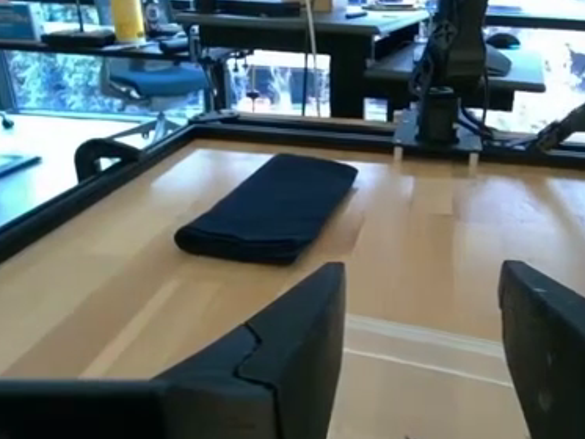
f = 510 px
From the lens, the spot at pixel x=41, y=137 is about 3141 mm away.
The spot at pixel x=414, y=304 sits 397 mm from the camera.
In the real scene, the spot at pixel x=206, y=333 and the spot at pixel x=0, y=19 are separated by 1918 mm, point to point.
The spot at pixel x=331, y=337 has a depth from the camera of 89 mm.
